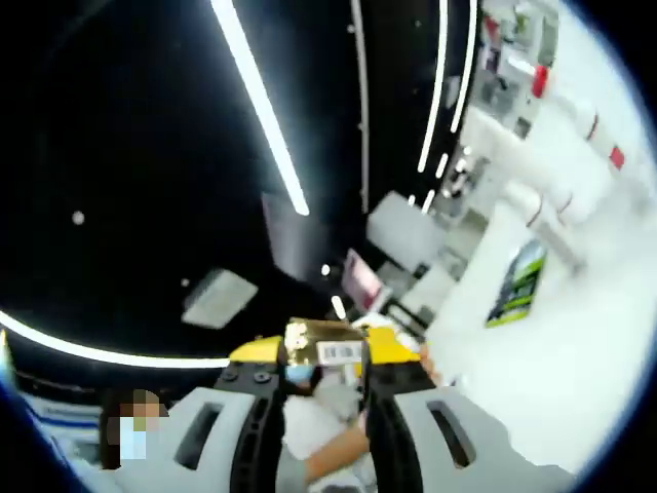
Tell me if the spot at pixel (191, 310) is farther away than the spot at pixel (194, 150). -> Yep
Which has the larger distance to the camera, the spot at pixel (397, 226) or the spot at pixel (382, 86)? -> The spot at pixel (397, 226)
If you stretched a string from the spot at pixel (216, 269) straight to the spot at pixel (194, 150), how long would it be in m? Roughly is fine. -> 1.6 m
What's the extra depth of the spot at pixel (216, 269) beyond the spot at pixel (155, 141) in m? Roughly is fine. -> 1.3 m
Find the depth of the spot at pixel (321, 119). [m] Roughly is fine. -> 2.5 m
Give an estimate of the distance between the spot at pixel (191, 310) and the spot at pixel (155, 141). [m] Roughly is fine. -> 2.1 m
